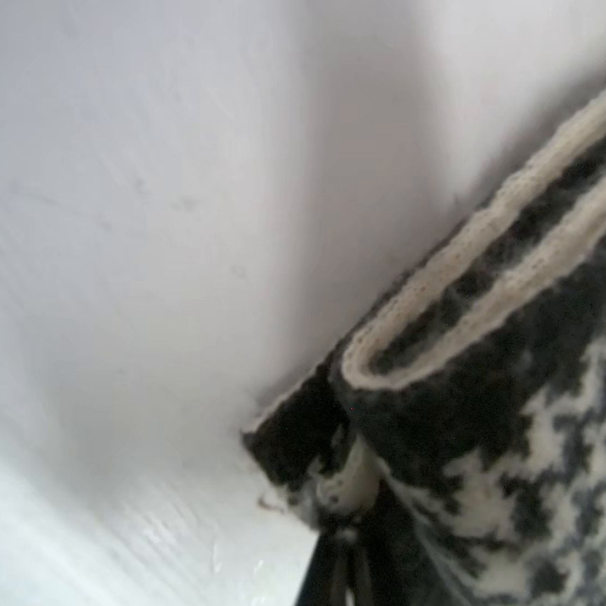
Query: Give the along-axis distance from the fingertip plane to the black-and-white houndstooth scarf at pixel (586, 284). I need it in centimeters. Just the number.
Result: 1.7
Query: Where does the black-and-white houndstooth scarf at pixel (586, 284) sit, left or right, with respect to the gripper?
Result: right
